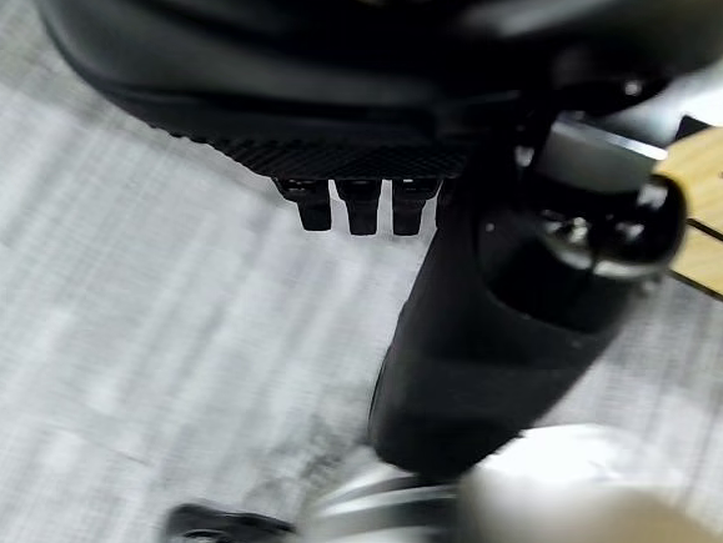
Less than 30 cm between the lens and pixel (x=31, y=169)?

No.

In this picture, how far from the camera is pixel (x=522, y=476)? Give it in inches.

5.3 in.

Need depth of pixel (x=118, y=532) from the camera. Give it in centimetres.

55.0 cm.

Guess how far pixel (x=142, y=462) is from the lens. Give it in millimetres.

568 mm.

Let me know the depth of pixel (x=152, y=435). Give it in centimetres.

57.5 cm.

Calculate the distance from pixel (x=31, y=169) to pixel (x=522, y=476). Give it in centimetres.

78.7 cm.

